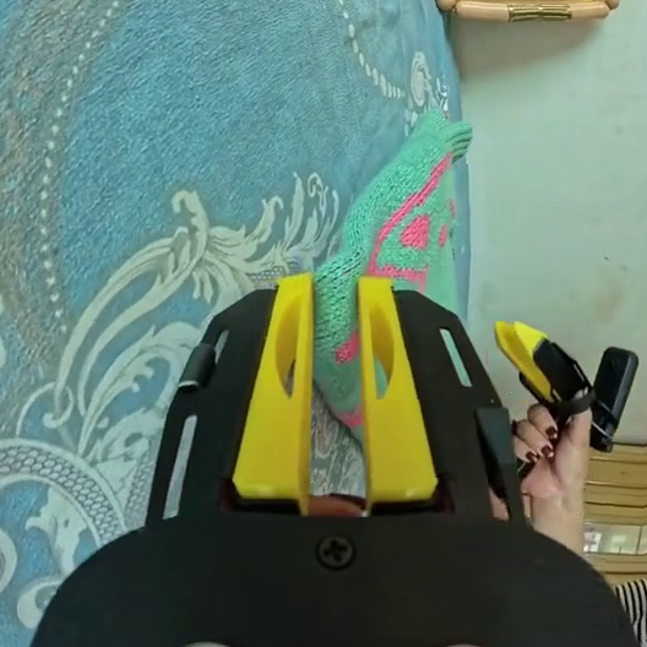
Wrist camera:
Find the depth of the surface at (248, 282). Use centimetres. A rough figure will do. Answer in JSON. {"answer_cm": 17}
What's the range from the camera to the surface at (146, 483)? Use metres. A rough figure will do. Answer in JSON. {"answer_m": 0.13}
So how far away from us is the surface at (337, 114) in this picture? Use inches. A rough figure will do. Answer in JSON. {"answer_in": 9}
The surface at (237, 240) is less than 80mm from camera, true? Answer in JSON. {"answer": false}
